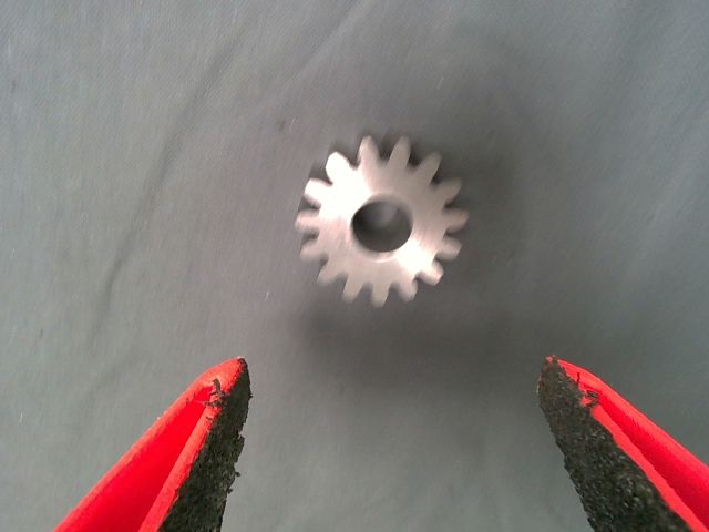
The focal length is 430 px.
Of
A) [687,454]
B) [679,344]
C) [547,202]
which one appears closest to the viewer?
[687,454]

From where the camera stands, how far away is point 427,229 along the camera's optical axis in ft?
0.351

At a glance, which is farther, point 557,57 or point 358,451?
point 358,451

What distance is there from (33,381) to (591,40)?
8.19 inches

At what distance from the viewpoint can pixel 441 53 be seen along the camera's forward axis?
0.372ft

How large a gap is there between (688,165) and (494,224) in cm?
6.0

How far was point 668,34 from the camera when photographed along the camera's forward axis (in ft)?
0.373

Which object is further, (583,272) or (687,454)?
(583,272)

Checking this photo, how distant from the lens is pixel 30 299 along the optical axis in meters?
0.138

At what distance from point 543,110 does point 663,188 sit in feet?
0.156

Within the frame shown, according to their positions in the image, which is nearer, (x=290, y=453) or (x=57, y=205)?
(x=57, y=205)

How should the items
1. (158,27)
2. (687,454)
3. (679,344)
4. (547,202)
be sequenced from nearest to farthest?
(687,454), (158,27), (547,202), (679,344)

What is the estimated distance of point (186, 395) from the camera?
0.082 m

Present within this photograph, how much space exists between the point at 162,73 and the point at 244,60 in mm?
22

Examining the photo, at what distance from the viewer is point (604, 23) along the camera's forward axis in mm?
112

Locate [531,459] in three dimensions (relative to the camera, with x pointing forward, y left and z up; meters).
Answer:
(0.175, -0.071, -0.076)

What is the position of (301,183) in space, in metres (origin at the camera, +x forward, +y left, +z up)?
(0.126, 0.017, 0.027)

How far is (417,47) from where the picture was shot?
113 mm

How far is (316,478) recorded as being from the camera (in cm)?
17.4

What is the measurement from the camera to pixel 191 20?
0.108 metres

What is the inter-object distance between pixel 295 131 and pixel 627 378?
14.9 cm

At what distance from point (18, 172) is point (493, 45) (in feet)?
0.454

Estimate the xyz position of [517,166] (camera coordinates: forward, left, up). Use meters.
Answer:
(0.126, -0.047, 0.032)
